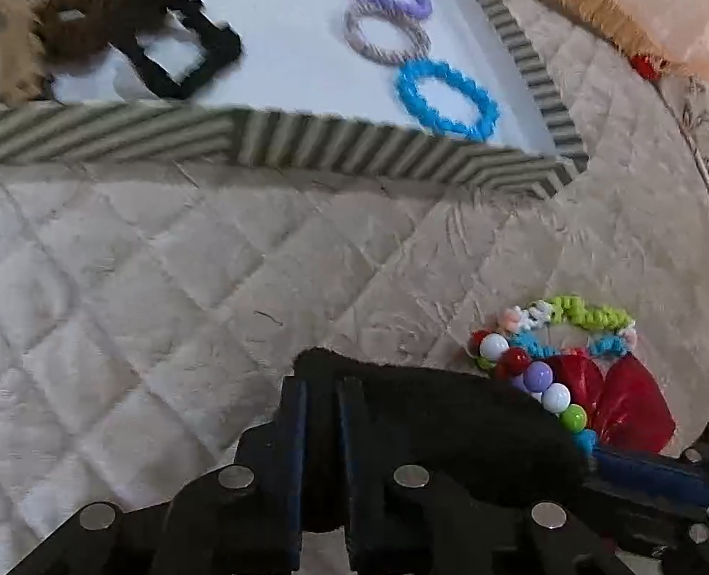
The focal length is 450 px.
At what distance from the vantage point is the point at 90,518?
0.060 meters

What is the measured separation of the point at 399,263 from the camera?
0.596 ft

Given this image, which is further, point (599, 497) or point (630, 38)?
point (630, 38)

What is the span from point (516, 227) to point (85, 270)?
19.5 centimetres

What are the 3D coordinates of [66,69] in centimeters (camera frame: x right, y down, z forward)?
(-13.2, -10.3, 15.8)

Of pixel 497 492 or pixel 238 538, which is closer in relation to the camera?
pixel 238 538

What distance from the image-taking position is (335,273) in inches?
6.68

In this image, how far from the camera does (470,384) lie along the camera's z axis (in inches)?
5.04

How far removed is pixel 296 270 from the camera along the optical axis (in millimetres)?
164

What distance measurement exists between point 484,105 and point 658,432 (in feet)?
0.646

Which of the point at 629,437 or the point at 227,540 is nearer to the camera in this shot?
the point at 227,540

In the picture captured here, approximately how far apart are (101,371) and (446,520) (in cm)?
11.2

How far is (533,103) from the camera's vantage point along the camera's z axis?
0.790 ft

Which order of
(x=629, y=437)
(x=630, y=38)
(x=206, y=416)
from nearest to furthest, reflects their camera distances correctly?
1. (x=206, y=416)
2. (x=629, y=437)
3. (x=630, y=38)

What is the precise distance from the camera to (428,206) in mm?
200

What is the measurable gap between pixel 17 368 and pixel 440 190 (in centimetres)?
19.1

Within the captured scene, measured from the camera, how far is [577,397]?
15.5 cm

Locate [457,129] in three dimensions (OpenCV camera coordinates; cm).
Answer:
(5.4, -8.1, 21.7)

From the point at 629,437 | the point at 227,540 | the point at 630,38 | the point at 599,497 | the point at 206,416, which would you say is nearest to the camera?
the point at 227,540

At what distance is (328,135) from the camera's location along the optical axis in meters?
0.161

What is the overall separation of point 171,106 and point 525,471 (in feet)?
0.524

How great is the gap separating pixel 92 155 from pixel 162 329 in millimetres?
75

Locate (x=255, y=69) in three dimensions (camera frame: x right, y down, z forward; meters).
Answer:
(-0.046, -0.106, 0.195)
